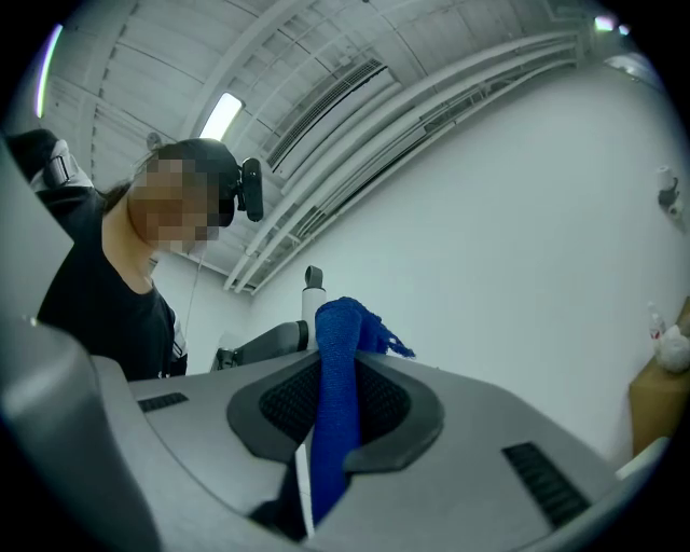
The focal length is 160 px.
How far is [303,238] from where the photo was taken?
184.0 centimetres

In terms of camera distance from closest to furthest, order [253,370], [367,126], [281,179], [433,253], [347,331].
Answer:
[253,370]
[347,331]
[433,253]
[367,126]
[281,179]

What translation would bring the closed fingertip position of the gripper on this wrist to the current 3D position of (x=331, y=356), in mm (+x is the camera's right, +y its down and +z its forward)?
(1, 0, -11)

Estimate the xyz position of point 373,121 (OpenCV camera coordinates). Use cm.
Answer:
(24.1, -113.7, 95.8)

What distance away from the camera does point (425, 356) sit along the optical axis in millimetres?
645

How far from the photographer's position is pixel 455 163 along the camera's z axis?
0.919 meters

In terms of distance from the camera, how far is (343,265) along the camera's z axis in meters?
1.315

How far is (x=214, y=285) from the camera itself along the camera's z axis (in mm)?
2199

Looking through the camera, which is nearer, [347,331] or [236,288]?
[347,331]

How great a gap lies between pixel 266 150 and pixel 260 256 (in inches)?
47.45

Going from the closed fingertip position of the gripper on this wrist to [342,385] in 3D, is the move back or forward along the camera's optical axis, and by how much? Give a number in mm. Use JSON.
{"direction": "back", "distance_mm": 20}

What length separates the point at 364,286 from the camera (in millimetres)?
1075

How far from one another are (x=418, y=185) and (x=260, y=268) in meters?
2.409

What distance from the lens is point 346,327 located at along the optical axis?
0.103 m

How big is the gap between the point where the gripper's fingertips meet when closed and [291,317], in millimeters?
1561

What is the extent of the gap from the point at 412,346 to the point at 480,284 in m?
0.427

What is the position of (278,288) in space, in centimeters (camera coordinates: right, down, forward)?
(-80.8, 21.1, 201.1)

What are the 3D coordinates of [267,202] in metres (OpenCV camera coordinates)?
(-0.872, -0.828, 1.752)

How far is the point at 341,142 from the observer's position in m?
1.089

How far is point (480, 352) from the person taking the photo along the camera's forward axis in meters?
0.496

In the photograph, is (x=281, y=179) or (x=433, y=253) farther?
(x=281, y=179)

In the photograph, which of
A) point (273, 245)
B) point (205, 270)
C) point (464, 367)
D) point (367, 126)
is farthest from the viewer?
point (205, 270)

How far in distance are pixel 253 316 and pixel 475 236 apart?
8.894ft

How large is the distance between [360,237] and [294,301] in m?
0.910

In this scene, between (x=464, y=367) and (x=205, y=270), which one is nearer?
(x=464, y=367)

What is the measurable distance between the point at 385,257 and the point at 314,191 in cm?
95.7

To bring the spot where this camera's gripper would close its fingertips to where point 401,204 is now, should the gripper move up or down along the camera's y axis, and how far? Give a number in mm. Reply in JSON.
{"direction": "up", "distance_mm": 564}
